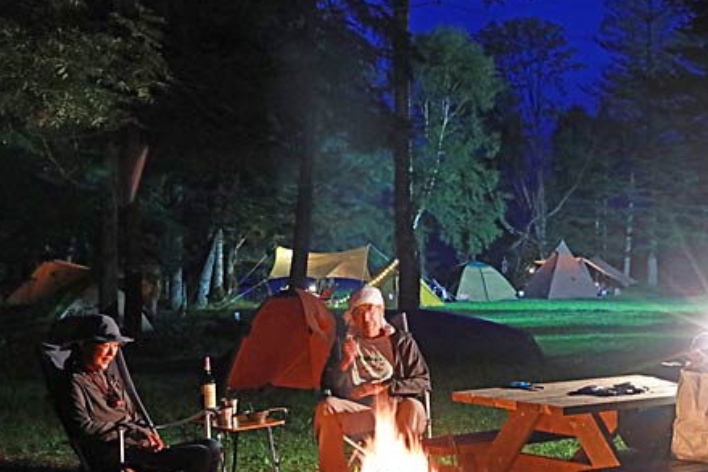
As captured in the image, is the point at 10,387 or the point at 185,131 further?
the point at 185,131

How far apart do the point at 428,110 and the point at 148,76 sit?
32.3 metres

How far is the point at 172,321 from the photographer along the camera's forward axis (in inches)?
858

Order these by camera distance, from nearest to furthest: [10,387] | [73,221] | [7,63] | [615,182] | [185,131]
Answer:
1. [7,63]
2. [10,387]
3. [185,131]
4. [73,221]
5. [615,182]

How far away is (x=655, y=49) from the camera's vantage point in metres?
42.6

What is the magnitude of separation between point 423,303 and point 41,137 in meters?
17.9

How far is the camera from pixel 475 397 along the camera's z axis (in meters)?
5.40

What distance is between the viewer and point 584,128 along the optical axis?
44844mm

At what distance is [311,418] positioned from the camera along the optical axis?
9.02 meters

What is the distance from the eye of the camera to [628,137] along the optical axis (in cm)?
4422

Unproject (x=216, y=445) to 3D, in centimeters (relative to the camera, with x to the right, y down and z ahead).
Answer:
(-60, 92, 486)

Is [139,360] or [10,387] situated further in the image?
[139,360]

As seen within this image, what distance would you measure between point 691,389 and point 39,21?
5.95 metres

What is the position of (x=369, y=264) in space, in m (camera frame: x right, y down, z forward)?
(0.47, 0.88, 33.58)

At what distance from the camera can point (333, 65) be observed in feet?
50.2

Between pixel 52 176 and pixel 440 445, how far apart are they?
15.2 meters

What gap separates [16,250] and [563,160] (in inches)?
1269

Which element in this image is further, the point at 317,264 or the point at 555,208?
the point at 555,208

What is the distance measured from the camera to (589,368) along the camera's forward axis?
41.1ft

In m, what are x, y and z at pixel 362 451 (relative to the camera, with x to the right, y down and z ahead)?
(0.05, 1.08, 5.52)

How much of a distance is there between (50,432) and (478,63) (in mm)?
34531

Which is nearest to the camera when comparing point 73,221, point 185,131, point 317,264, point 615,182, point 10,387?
point 10,387

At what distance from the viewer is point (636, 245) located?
1801 inches
